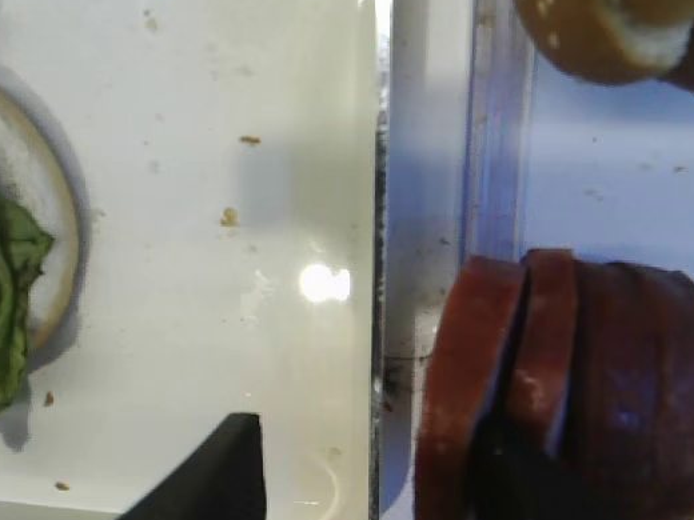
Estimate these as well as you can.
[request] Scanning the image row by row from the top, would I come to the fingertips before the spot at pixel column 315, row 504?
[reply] Yes
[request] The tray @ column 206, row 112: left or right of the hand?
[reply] Left
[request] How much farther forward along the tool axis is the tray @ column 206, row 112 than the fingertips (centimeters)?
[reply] 6.9 centimeters
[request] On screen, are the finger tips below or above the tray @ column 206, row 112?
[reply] Below
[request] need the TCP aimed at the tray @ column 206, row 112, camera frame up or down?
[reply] Up
